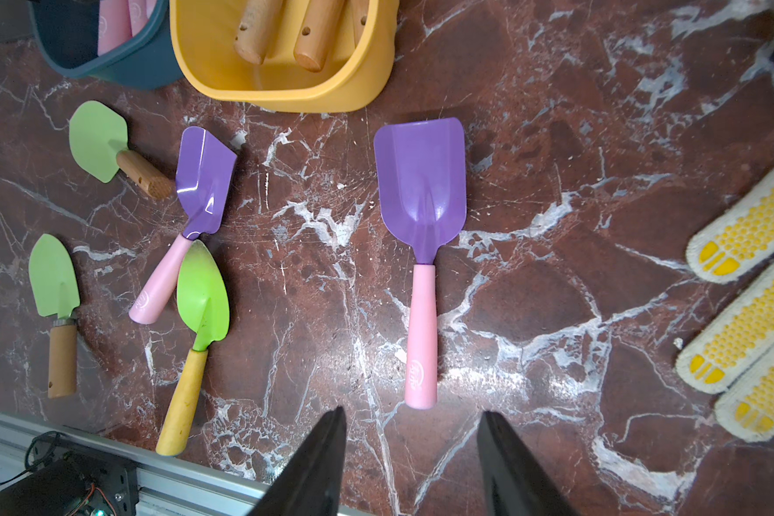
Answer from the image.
After a quarter turn to the left, which edge would the purple shovel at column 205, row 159 be closer to, the bottom or top? Return JSON. -> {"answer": "bottom"}
Suppose the left side of the image were blacked out. Would the purple shovel be hidden? Return JSON. -> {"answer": "yes"}
